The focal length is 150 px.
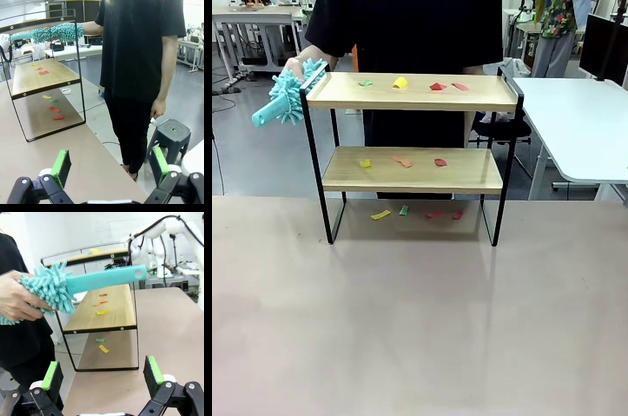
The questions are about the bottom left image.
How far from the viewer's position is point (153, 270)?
239.8cm

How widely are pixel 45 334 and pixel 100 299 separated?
1.101 feet

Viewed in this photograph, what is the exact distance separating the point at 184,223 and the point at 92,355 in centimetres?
85.9

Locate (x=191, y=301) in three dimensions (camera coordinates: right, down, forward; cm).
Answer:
(55.1, -7.8, 83.4)

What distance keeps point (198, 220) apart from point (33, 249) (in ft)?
10.981

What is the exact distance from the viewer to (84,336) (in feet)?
7.343

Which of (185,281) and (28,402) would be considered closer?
(28,402)

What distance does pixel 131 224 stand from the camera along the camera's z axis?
278.3 cm

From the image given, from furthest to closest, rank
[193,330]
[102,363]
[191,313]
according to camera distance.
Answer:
[191,313] → [193,330] → [102,363]

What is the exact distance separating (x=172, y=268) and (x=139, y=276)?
97.95 inches

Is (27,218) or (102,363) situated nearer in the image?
(102,363)

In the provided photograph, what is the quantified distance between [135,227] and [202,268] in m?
2.491

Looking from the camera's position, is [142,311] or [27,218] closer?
[142,311]

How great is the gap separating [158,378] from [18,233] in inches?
84.51

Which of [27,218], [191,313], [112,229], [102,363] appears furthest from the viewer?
[112,229]

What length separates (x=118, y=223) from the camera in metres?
2.793

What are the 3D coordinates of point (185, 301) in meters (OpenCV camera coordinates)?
(0.510, -0.080, 0.851)

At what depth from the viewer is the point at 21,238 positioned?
1647mm

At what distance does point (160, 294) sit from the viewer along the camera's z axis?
3.267 feet

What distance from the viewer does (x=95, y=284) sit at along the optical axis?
24.1 cm

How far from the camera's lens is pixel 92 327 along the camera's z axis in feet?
1.315

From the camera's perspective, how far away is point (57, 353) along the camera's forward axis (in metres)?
1.948

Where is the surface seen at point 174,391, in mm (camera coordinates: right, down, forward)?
(49, 52, 87)
